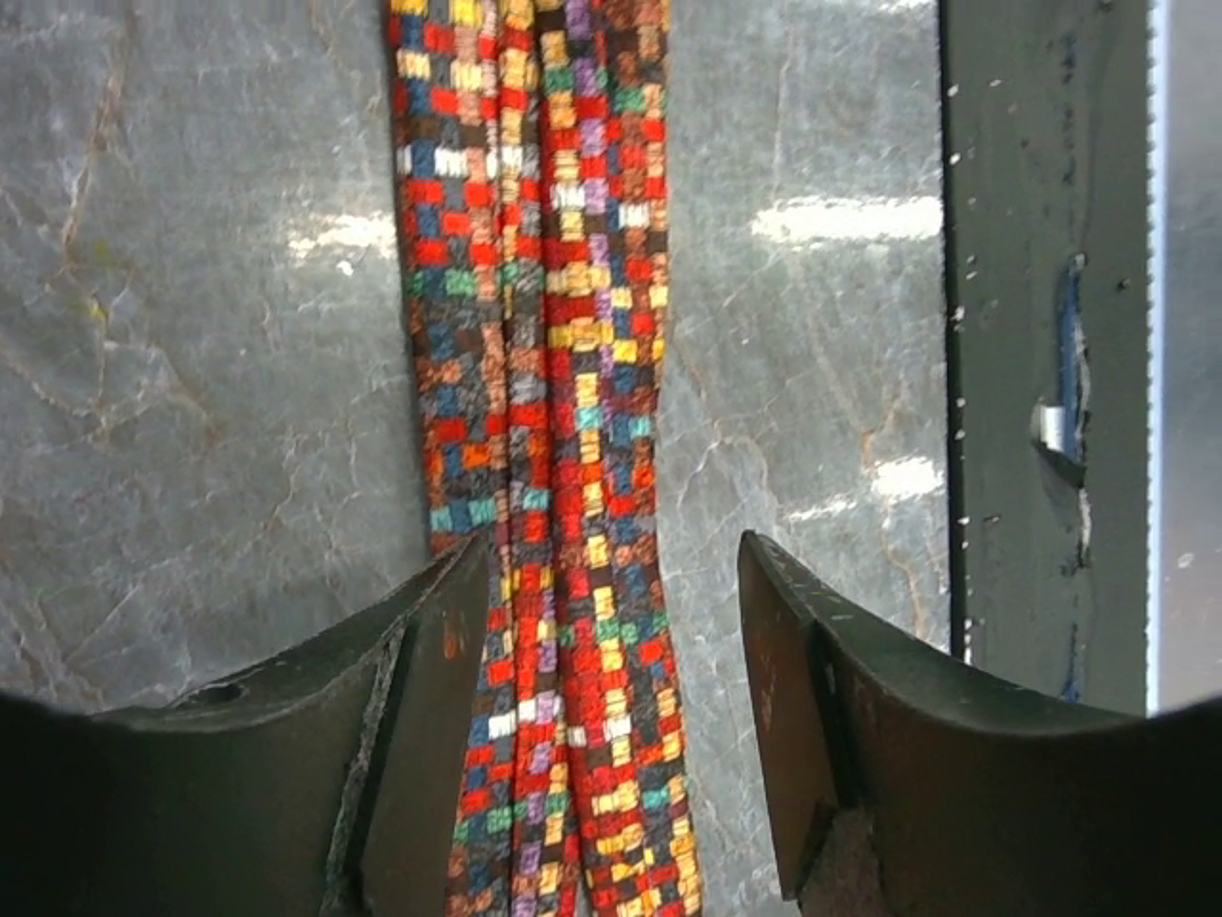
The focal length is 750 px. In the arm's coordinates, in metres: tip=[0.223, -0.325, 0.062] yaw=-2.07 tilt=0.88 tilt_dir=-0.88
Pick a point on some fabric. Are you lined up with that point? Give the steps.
Fabric: at (527, 100)
Spot straight below the gripper: (534, 518)
Error right in the image ≈ -0.002 m
Error up in the image ≈ 0.105 m
Image right, in the arm's axes = (cos(yaw), sin(yaw)) = (cos(-2.07), sin(-2.07)) = (-0.479, -0.878)
Image up, in the arm's axes = (-sin(yaw), cos(yaw)) = (0.878, -0.479)
Move = error right × image right + error up × image up = -0.002 × (-0.479, -0.878) + 0.105 × (0.878, -0.479) = (0.093, -0.049) m
New position = tip + move = (0.223, -0.325) + (0.093, -0.049) = (0.316, -0.374) m
Distance to move = √(0.093² + (-0.049)²) = 0.105 m
Lined up (within 0.02 m)? 0.105 ≥ 0.02, so no
